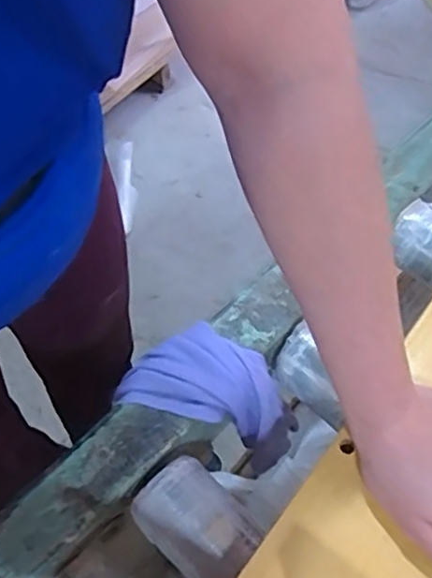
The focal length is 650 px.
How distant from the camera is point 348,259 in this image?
331mm

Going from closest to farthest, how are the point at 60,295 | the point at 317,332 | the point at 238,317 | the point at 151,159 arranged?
the point at 317,332, the point at 238,317, the point at 60,295, the point at 151,159

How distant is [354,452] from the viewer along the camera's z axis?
0.423 m

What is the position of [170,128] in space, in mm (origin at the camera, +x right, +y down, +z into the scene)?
(-110, -387, 1569)

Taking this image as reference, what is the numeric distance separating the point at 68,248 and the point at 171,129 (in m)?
1.161

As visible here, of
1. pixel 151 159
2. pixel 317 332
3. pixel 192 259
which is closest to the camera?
pixel 317 332

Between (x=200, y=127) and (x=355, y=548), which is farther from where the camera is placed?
(x=200, y=127)

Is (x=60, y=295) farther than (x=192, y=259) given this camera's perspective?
No

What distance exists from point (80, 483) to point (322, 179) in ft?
0.925

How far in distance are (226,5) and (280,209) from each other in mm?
102

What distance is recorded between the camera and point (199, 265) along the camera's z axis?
1.382 m

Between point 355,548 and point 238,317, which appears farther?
point 238,317

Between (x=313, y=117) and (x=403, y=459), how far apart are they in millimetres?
208

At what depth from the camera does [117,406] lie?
1.591 feet

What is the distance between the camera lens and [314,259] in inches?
13.13

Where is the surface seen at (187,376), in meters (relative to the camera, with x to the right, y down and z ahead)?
(-0.021, 0.064, 0.481)

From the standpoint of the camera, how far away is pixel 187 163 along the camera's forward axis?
1539 mm

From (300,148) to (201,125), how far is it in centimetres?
130.7

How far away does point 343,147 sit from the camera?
298 mm

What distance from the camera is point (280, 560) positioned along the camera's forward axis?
1.291ft

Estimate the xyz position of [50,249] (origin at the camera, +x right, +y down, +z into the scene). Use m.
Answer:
(-0.112, -0.027, 0.439)

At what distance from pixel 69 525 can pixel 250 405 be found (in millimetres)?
151

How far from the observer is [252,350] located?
1.629 ft
